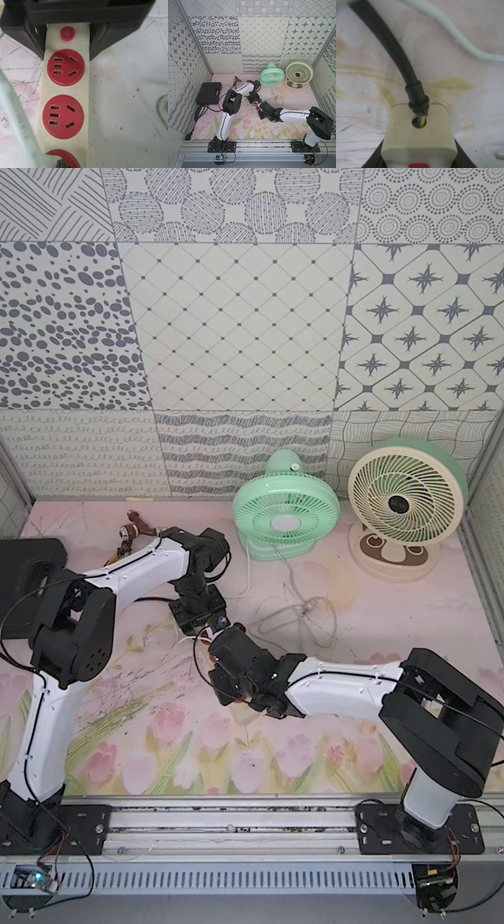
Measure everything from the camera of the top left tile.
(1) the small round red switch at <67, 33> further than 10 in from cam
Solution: no
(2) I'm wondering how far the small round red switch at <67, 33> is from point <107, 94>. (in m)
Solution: about 0.076 m
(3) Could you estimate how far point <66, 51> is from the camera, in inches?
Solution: about 5.2 in
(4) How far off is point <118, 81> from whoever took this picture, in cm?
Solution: about 16.5 cm
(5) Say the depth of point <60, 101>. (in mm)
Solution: about 114 mm
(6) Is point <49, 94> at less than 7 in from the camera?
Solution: yes
